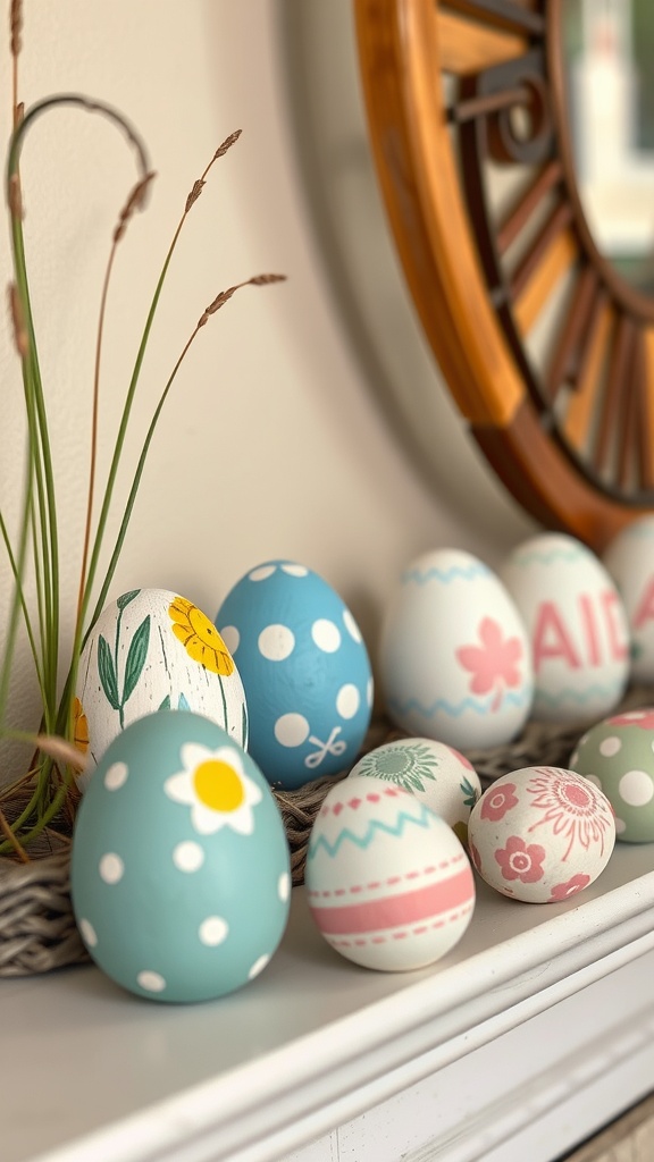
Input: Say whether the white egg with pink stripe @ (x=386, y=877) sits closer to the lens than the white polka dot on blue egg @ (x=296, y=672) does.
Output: yes
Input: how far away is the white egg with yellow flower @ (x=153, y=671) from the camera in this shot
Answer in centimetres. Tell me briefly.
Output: It's 51.8 cm away.
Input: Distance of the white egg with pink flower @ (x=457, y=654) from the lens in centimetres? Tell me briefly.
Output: The depth is 63.0 cm.
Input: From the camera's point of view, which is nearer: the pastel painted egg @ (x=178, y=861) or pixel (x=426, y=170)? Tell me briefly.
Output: The pastel painted egg @ (x=178, y=861), by the look of it.
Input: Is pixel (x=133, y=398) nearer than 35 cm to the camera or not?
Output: no
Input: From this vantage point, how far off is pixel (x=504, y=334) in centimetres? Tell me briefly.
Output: I'd say 74.8 cm.
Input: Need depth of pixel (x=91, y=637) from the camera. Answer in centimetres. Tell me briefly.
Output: 53.6 cm.
